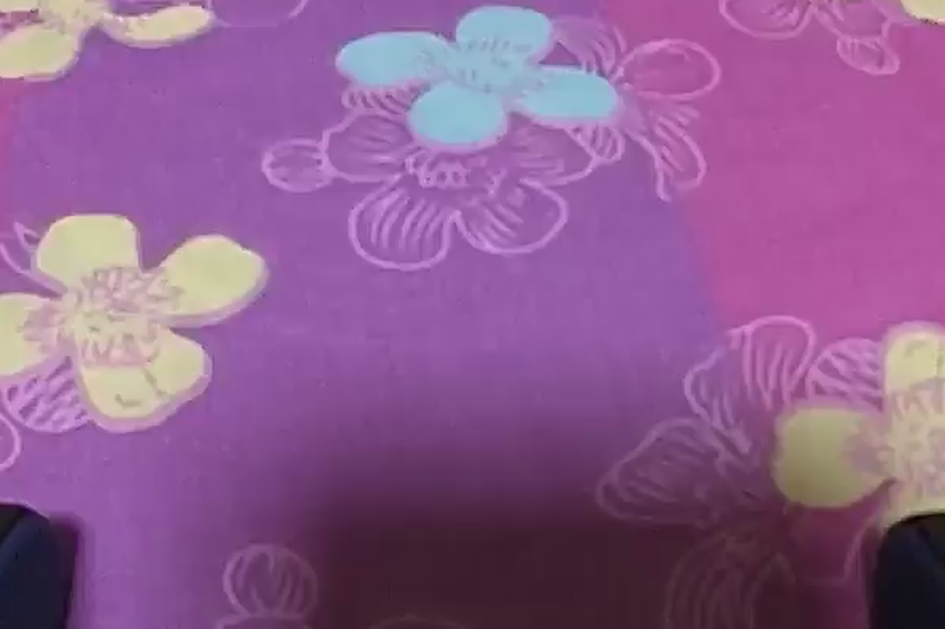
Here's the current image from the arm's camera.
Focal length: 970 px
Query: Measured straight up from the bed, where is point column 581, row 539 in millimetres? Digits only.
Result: 0
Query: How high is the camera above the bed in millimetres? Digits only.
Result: 116
